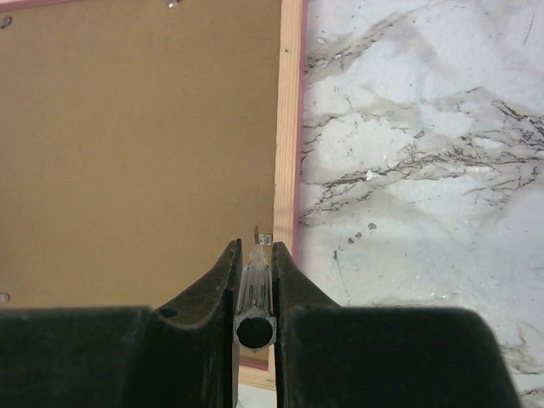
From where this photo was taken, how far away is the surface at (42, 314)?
3.4 centimetres
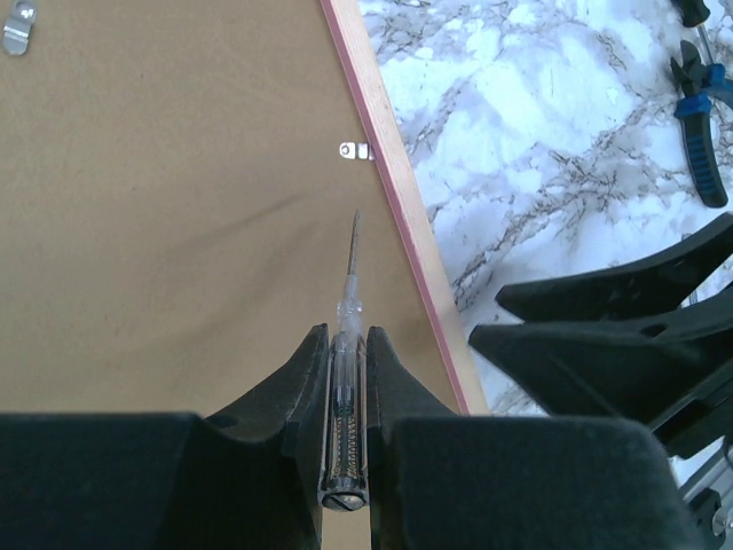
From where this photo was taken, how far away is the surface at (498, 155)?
30.6 centimetres
